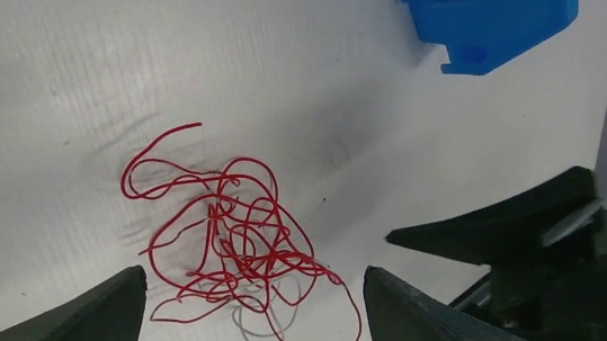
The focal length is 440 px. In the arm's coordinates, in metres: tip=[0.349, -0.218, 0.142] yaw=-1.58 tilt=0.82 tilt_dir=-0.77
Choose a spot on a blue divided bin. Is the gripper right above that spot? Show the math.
Blue divided bin: at (489, 3)
Where the gripper would land: (123, 197)
Offset right in the picture ~ 0.216 m
Offset up in the picture ~ 0.106 m
Picture right, in the arm's axes = (cos(yaw), sin(yaw)) = (cos(-1.58), sin(-1.58)) = (-0.009, -1.000)
Picture up, in the arm's axes = (-sin(yaw), cos(yaw)) = (1.000, -0.009)
Move = offset right * picture right + offset up * picture up = 0.216 * (-0.009, -1.000) + 0.106 * (1.000, -0.009) = (0.104, -0.217) m
New position = tip + move = (0.349, -0.218) + (0.104, -0.217) = (0.453, -0.435) m
Length of the move = sqrt(0.104**2 + (-0.217)**2) = 0.241 m
Lined up (within 0.02 m)? 0.241 >= 0.02, so no
